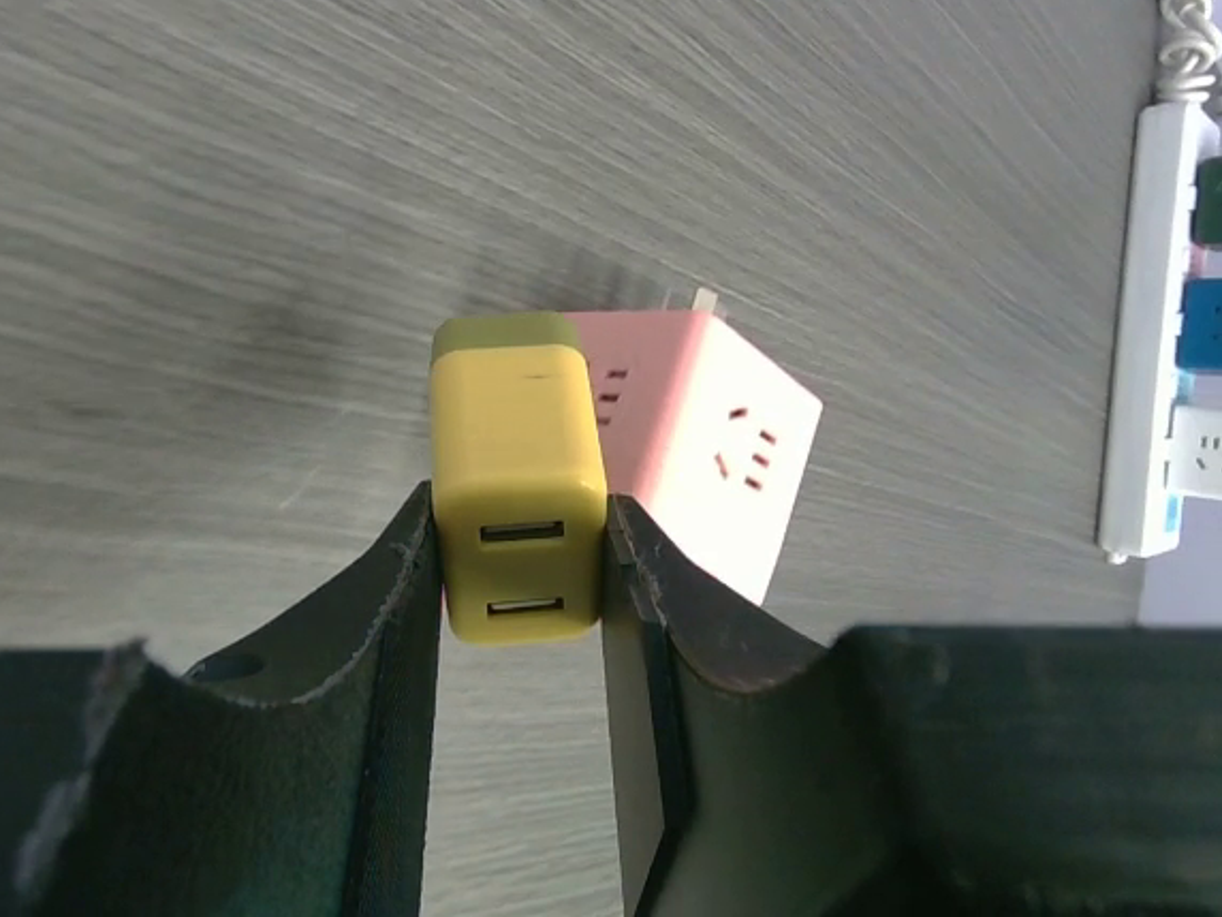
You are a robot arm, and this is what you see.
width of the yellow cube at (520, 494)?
2.6cm
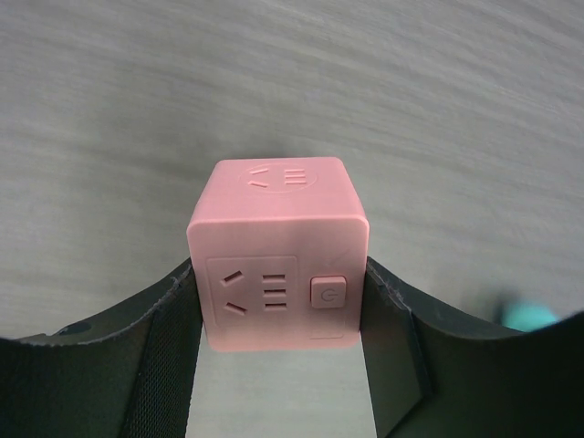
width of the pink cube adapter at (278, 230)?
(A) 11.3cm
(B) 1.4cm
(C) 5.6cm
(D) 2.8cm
C
